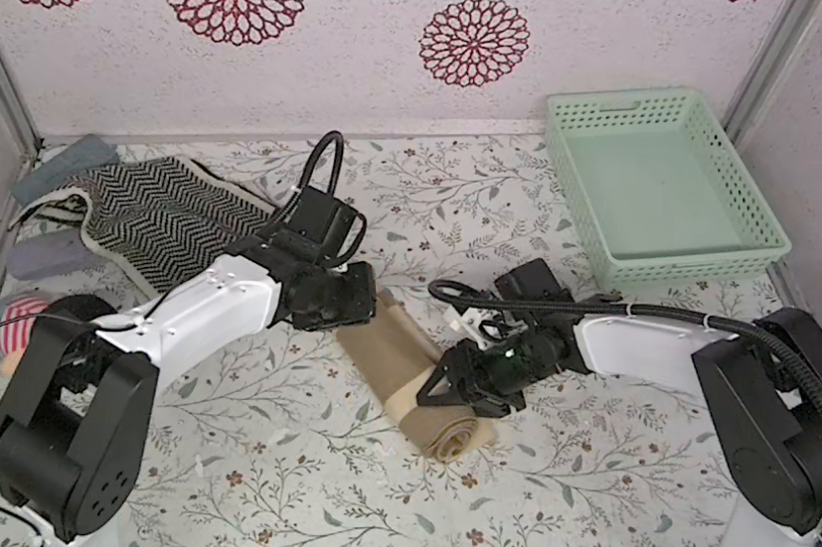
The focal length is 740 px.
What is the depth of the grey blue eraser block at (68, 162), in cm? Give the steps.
Actual span ~ 14.6 cm
Edges: (25, 181), (112, 143)
Span in the image = sqrt((112 - 25)**2 + (181 - 143)**2) = 95 px
Depth = focal length * actual span / span in the image = 740 * 14.6 / 95 = 113.7 cm
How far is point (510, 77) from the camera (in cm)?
120.3
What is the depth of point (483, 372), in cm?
84.2
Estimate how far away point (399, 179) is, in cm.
118.9
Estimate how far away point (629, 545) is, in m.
0.834
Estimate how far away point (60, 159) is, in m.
1.180
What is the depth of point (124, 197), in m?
1.128
